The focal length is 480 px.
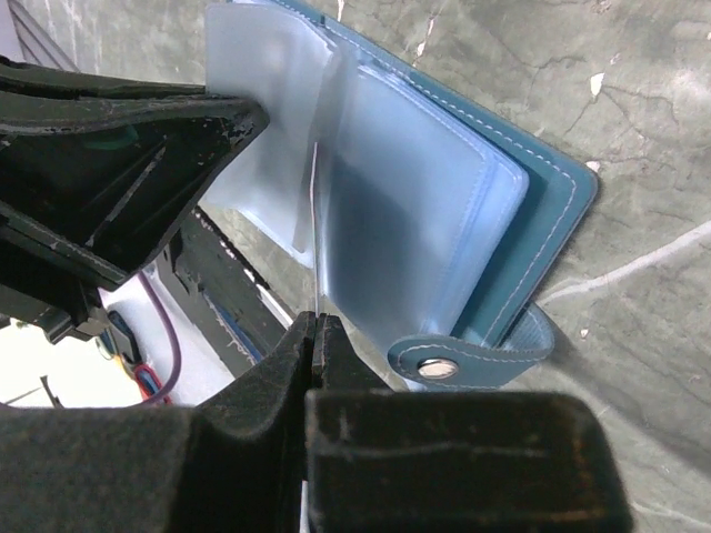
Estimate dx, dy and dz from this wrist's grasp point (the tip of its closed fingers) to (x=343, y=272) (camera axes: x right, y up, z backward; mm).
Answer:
(6, 16, -41)

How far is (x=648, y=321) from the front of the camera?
0.373 feet

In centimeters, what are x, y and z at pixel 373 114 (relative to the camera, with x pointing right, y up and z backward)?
(0.6, 4.7, -14.8)

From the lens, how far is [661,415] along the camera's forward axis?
0.391ft

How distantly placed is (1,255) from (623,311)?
0.574 feet

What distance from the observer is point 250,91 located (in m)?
0.18

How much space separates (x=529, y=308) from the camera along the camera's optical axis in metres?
0.14

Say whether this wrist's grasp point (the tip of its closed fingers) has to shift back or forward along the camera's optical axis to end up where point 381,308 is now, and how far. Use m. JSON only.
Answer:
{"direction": "forward", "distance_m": 0.028}

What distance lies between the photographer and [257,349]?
31.2 cm

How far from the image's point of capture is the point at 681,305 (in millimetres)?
107

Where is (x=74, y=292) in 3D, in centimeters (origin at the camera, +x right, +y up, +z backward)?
(-9.6, -0.9, -16.1)

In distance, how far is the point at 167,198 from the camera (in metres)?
0.17

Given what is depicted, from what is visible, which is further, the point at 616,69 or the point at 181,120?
the point at 181,120

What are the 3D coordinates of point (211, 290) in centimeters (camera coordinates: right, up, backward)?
(-10.2, -1.7, -33.7)

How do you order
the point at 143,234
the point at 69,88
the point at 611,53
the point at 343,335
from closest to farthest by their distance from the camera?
the point at 611,53 → the point at 343,335 → the point at 69,88 → the point at 143,234

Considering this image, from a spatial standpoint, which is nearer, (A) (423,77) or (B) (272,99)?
(A) (423,77)

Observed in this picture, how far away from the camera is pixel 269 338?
29.0cm

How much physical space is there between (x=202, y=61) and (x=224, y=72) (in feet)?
0.23

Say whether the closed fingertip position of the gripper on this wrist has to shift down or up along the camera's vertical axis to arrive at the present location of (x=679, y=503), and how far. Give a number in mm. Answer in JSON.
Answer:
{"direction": "down", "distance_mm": 42}

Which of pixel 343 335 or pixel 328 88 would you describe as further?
pixel 328 88

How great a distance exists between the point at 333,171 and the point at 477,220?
6.4 centimetres

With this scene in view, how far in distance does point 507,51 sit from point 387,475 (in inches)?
4.39

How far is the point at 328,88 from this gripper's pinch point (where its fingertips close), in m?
0.08

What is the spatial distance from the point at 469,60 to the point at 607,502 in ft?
0.38

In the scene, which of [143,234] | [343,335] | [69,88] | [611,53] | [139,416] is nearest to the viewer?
[139,416]

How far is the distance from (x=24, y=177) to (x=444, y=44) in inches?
5.04

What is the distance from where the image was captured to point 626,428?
12.8cm
